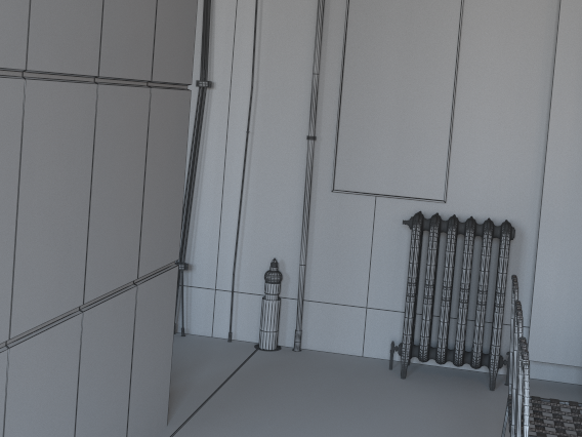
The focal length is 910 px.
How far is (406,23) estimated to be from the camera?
18.1 feet

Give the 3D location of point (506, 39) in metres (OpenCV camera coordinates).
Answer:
(1.31, -1.08, 5.40)

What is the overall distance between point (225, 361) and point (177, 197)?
162cm

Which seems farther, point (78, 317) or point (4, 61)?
point (78, 317)

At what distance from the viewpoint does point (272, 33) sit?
570cm

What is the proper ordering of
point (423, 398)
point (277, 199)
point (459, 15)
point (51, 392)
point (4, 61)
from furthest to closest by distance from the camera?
point (277, 199) → point (459, 15) → point (423, 398) → point (51, 392) → point (4, 61)

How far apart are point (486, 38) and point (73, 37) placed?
3120 millimetres

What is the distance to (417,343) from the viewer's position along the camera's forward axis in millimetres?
5733

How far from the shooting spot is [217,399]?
484cm

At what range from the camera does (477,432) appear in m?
4.62

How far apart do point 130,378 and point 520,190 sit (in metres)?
2.74

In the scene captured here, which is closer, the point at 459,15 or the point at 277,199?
the point at 459,15

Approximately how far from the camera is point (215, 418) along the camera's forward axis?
4574 mm

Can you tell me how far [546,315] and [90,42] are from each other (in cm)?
335

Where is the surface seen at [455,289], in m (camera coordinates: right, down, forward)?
(1.02, 0.44, 5.64)

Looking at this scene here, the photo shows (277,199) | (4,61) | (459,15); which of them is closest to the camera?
(4,61)

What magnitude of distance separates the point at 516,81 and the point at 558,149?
499mm

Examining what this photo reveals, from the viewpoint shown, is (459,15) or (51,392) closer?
(51,392)

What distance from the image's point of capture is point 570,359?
5368 millimetres

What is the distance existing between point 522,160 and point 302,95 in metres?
1.42

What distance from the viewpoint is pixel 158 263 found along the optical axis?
4048 mm

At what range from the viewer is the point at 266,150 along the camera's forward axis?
5.80 metres

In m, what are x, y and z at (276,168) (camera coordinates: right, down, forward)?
(-0.09, -0.32, 5.80)
